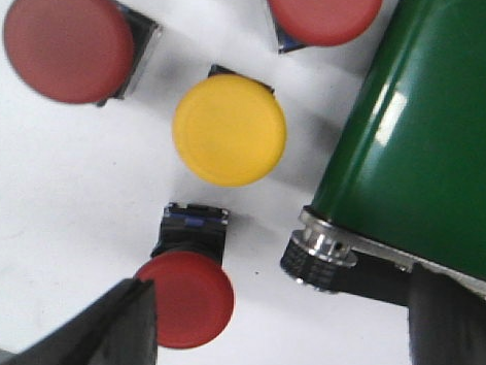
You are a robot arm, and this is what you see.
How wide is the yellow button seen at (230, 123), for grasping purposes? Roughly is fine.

4 centimetres.

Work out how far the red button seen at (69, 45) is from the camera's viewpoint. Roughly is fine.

16 centimetres.

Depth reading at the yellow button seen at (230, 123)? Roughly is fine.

17 centimetres.

